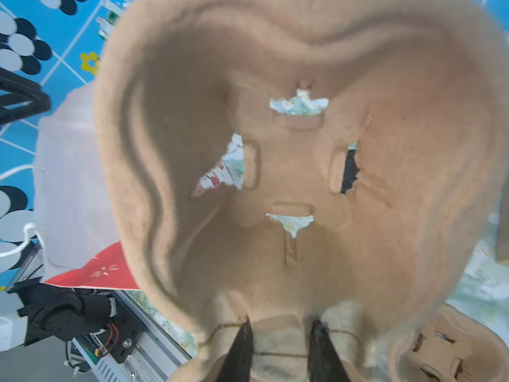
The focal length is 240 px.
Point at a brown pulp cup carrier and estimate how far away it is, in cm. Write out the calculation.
Location: (401, 50)
Edges: (112, 201), (494, 201)
Apparent span = 494 - 112 = 382 px
Real span ≈ 10.2 cm
Distance = focal length * real span / apparent span = 240 * 10.2 / 382 = 6.4 cm
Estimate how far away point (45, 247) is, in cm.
23.1
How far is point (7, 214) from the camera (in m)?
0.551
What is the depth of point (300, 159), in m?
0.107
